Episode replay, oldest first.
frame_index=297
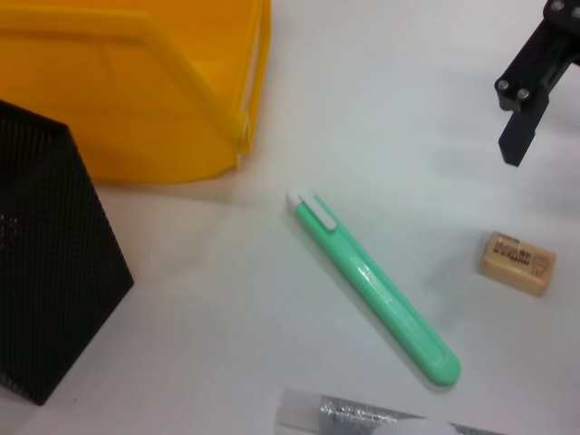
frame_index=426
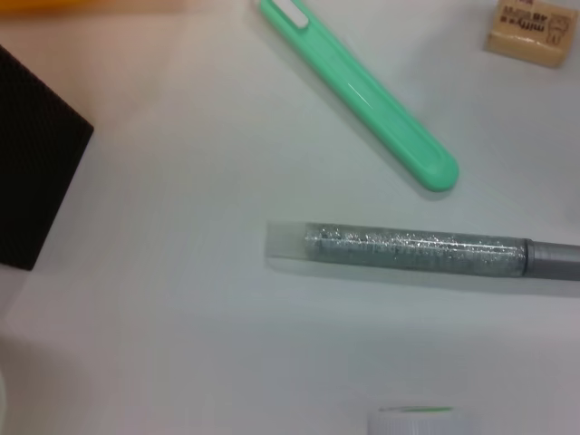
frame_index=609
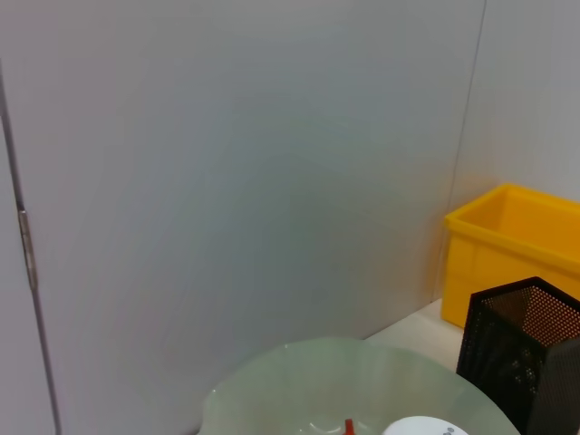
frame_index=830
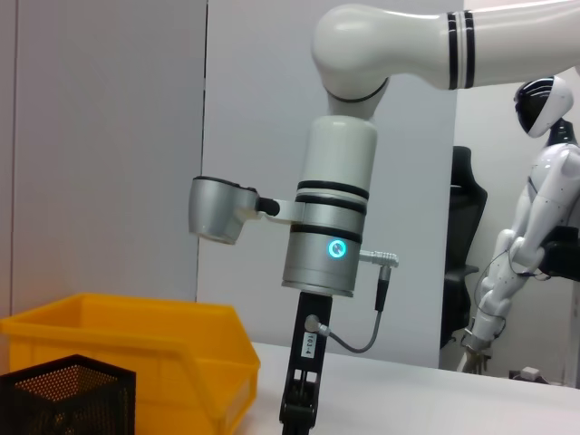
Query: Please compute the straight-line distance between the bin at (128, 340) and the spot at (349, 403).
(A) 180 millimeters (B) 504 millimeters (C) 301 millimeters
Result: C
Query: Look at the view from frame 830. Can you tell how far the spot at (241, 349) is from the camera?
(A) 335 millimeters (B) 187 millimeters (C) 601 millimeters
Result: C
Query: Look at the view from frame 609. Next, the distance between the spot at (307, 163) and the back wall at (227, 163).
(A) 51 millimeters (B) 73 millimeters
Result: B
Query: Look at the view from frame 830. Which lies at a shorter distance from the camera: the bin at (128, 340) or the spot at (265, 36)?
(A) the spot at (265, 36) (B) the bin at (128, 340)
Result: B
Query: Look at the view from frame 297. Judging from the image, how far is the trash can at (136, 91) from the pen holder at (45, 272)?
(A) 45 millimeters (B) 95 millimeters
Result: B
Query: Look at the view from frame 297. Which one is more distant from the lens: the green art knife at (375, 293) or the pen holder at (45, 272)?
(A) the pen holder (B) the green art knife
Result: B
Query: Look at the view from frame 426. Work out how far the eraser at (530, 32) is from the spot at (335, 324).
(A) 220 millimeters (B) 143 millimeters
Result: B
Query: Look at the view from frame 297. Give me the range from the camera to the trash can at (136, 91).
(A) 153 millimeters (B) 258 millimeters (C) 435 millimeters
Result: B
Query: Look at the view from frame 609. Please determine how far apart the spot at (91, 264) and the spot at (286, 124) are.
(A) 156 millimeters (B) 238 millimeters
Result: A
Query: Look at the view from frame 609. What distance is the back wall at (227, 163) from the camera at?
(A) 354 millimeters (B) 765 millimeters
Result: A
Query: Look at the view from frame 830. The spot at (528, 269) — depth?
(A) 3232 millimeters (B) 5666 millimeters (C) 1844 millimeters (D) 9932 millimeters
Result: C
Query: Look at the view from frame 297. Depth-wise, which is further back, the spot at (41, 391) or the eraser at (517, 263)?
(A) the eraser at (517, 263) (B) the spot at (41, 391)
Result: A
